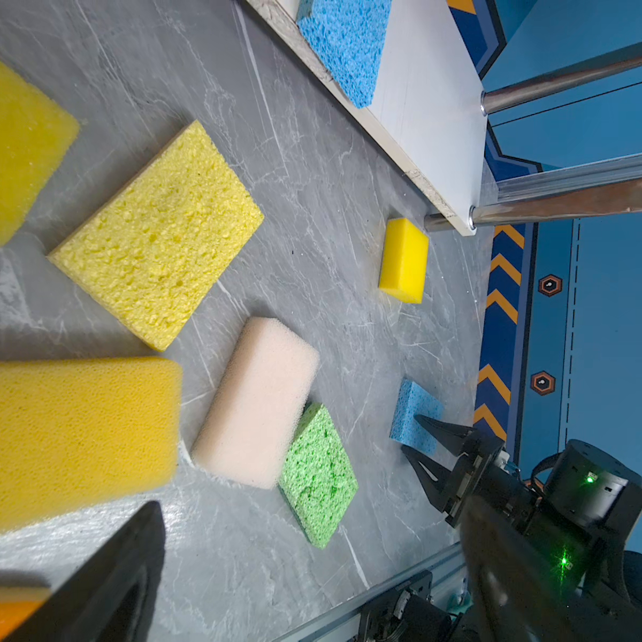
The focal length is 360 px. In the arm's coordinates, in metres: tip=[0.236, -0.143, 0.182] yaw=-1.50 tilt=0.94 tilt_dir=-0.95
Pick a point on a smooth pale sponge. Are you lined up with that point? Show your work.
Smooth pale sponge: pixel (36, 440)
Going straight down, the gripper lands at: (98, 413)
Error right in the image: about -0.027 m
Error up in the image: about -0.006 m
Image right, in the arm's axes = (cos(yaw), sin(yaw)) = (cos(-1.50), sin(-1.50)) = (0.071, -0.997)
Image up, in the arm's axes = (-sin(yaw), cos(yaw)) = (0.997, 0.071)
Move = error right * image right + error up * image up = -0.027 * (0.071, -0.997) + (-0.006) * (0.997, 0.071) = (-0.008, 0.026) m
Goal = tip + move = (0.236, -0.143) + (-0.008, 0.026) = (0.228, -0.117) m
Distance to move = sqrt((-0.008)^2 + 0.026^2) = 0.027 m
Lined up (within 0.02 m)? 0.027 >= 0.02, so no
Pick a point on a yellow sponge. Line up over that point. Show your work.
Yellow sponge: pixel (147, 255)
Going straight down, the gripper lands at: (98, 413)
Error right in the image: about 0.030 m
Error up in the image: about 0.080 m
Image right, in the arm's axes = (cos(yaw), sin(yaw)) = (cos(-1.50), sin(-1.50)) = (0.071, -0.997)
Image up, in the arm's axes = (-sin(yaw), cos(yaw)) = (0.997, 0.071)
Move = error right * image right + error up * image up = 0.030 * (0.071, -0.997) + 0.080 * (0.997, 0.071) = (0.082, -0.024) m
Goal = tip + move = (0.236, -0.143) + (0.082, -0.024) = (0.318, -0.167) m
Distance to move = sqrt(0.082^2 + (-0.024)^2) = 0.085 m
Lined up to begin with (within 0.02 m)? 0.085 >= 0.02, so no
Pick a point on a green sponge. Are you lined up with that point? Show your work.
Green sponge: pixel (318, 484)
Going straight down, the gripper lands at: (98, 413)
Error right in the image: about 0.188 m
Error up in the image: about -0.107 m
Image right, in the arm's axes = (cos(yaw), sin(yaw)) = (cos(-1.50), sin(-1.50)) = (0.071, -0.997)
Image up, in the arm's axes = (-sin(yaw), cos(yaw)) = (0.997, 0.071)
Move = error right * image right + error up * image up = 0.188 * (0.071, -0.997) + (-0.107) * (0.997, 0.071) = (-0.093, -0.195) m
Goal = tip + move = (0.236, -0.143) + (-0.093, -0.195) = (0.143, -0.338) m
Distance to move = sqrt((-0.093)^2 + (-0.195)^2) = 0.216 m
Lined up (within 0.02 m)? 0.216 >= 0.02, so no
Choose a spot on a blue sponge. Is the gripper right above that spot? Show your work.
Blue sponge: pixel (343, 28)
Going straight down, the gripper lands at: (98, 413)
Error right in the image: about 0.135 m
Error up in the image: about 0.229 m
Image right, in the arm's axes = (cos(yaw), sin(yaw)) = (cos(-1.50), sin(-1.50)) = (0.071, -0.997)
Image up, in the arm's axes = (-sin(yaw), cos(yaw)) = (0.997, 0.071)
Move = error right * image right + error up * image up = 0.135 * (0.071, -0.997) + 0.229 * (0.997, 0.071) = (0.238, -0.118) m
Goal = tip + move = (0.236, -0.143) + (0.238, -0.118) = (0.474, -0.261) m
Distance to move = sqrt(0.238^2 + (-0.118)^2) = 0.266 m
Lined up (within 0.02 m)? 0.266 >= 0.02, so no
